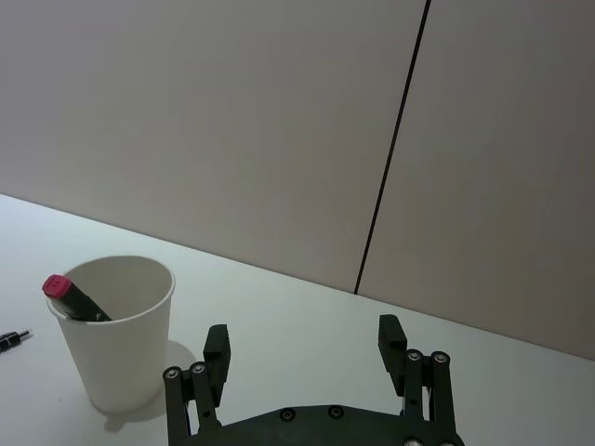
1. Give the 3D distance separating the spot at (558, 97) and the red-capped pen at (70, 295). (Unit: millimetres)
I'd say 534mm.
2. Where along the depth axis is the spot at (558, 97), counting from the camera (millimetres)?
The spot at (558, 97) sits about 416mm away.
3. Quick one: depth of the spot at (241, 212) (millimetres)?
The spot at (241, 212) sits about 582mm away.
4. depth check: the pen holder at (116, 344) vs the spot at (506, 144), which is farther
The more distant is the spot at (506, 144).
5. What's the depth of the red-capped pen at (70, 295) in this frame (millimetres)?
About 280mm.
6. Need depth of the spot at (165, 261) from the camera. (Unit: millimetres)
Maybe 568mm.
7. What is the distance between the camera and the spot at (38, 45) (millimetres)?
It's roughly 543mm from the lens.
